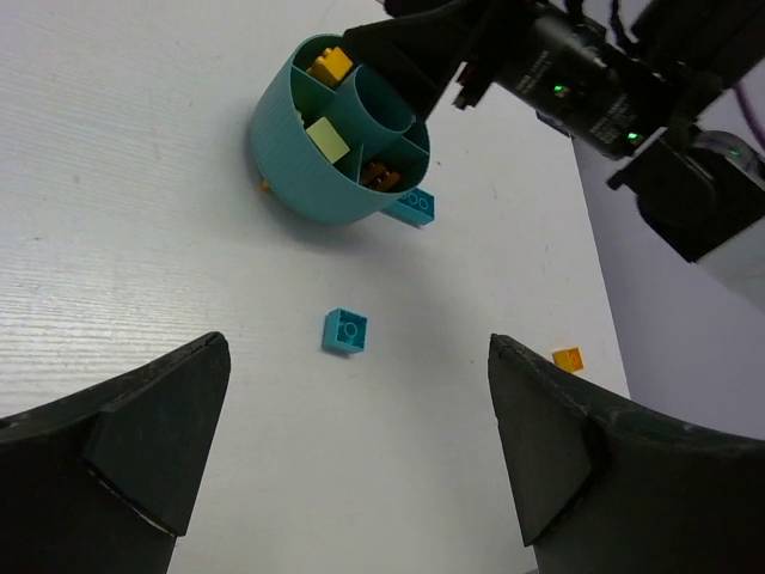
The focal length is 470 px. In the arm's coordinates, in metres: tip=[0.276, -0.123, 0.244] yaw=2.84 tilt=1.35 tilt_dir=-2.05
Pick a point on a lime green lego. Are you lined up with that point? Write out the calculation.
Lime green lego: pixel (323, 132)
Where the gripper would land if lowered vertically: (149, 420)
Error right in the picture ≈ 0.057 m
Error up in the picture ≈ 0.205 m
Picture right, in the arm's axes = (cos(yaw), sin(yaw)) = (cos(2.84), sin(2.84)) = (-0.955, 0.297)
Picture up, in the arm's axes = (-sin(yaw), cos(yaw)) = (-0.297, -0.955)
Move = error right * picture right + error up * picture up = 0.057 * (-0.955, 0.297) + 0.205 * (-0.297, -0.955) = (-0.115, -0.179) m
Target = tip + move = (0.276, -0.123) + (-0.115, -0.179) = (0.161, -0.302) m
Distance to move = sqrt((-0.115)^2 + (-0.179)^2) = 0.213 m
Lined up (within 0.02 m)? 0.213 >= 0.02, so no
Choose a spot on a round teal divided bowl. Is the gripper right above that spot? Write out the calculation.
Round teal divided bowl: pixel (328, 185)
Where the gripper would land if lowered vertically: (149, 420)
Error right in the picture ≈ 0.078 m
Error up in the picture ≈ 0.179 m
Picture right, in the arm's axes = (cos(yaw), sin(yaw)) = (cos(2.84), sin(2.84)) = (-0.955, 0.297)
Picture up, in the arm's axes = (-sin(yaw), cos(yaw)) = (-0.297, -0.955)
Move = error right * picture right + error up * picture up = 0.078 * (-0.955, 0.297) + 0.179 * (-0.297, -0.955) = (-0.128, -0.148) m
Target = tip + move = (0.276, -0.123) + (-0.128, -0.148) = (0.148, -0.271) m
Distance to move = sqrt((-0.128)^2 + (-0.148)^2) = 0.196 m
Lined up (within 0.02 m)? 0.196 >= 0.02, so no
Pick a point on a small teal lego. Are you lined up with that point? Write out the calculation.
Small teal lego: pixel (343, 325)
Where the gripper would land if lowered vertically: (149, 420)
Error right in the picture ≈ 0.140 m
Error up in the picture ≈ 0.092 m
Picture right, in the arm's axes = (cos(yaw), sin(yaw)) = (cos(2.84), sin(2.84)) = (-0.955, 0.297)
Picture up, in the arm's axes = (-sin(yaw), cos(yaw)) = (-0.297, -0.955)
Move = error right * picture right + error up * picture up = 0.140 * (-0.955, 0.297) + 0.092 * (-0.297, -0.955) = (-0.161, -0.046) m
Target = tip + move = (0.276, -0.123) + (-0.161, -0.046) = (0.115, -0.169) m
Distance to move = sqrt((-0.161)^2 + (-0.046)^2) = 0.167 m
Lined up (within 0.02 m)? 0.167 >= 0.02, so no
